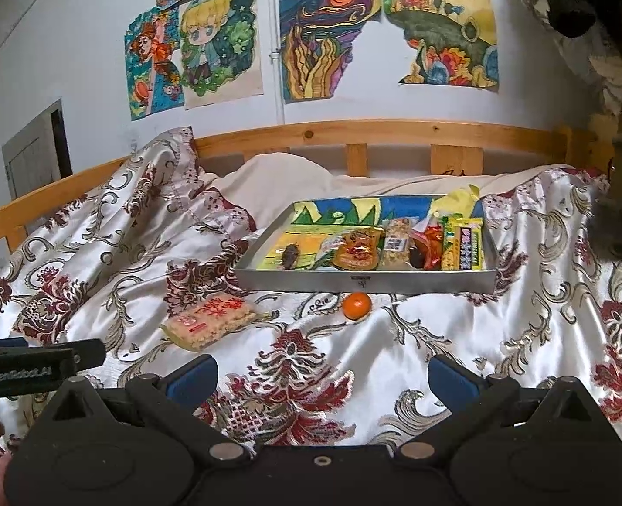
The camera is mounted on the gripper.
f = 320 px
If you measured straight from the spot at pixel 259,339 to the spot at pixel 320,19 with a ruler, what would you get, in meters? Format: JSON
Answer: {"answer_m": 0.742}
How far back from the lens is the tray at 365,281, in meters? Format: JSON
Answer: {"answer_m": 0.395}
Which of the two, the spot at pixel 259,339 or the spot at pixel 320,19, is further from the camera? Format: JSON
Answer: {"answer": "spot at pixel 320,19"}
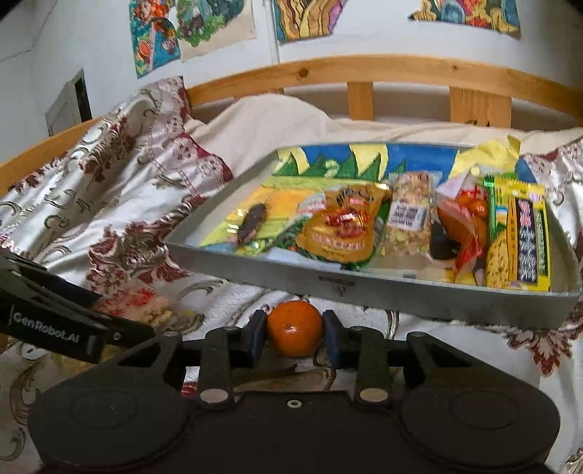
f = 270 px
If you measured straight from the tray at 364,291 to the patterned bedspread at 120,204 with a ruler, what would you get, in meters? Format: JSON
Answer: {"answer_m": 0.334}
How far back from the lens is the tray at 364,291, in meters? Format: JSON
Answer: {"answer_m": 0.170}
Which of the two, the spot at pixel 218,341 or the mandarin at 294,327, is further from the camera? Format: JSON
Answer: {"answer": "mandarin at 294,327"}
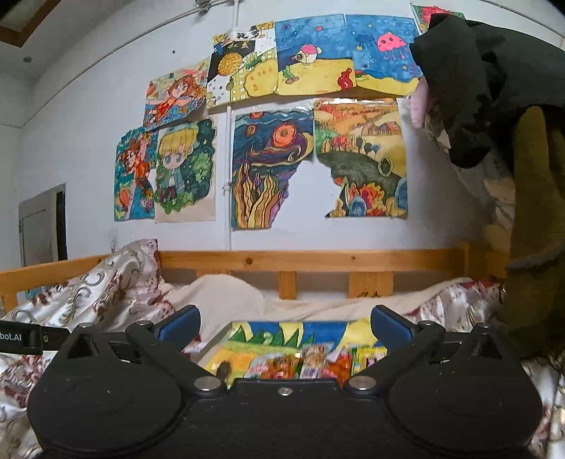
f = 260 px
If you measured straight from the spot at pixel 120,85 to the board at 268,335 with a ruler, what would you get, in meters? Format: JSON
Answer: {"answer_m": 1.264}
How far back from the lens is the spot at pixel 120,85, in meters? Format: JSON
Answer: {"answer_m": 0.906}
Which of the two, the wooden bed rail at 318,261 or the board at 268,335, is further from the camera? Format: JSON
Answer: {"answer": "wooden bed rail"}
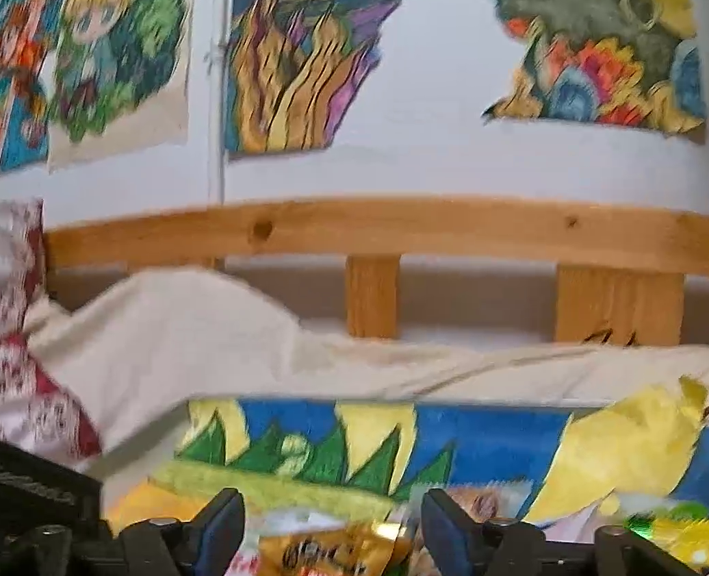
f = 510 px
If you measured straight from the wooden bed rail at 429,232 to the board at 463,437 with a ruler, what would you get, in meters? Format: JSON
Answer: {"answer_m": 0.202}
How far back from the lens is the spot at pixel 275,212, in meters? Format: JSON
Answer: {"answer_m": 0.489}
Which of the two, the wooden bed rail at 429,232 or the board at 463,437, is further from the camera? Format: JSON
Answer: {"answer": "wooden bed rail"}
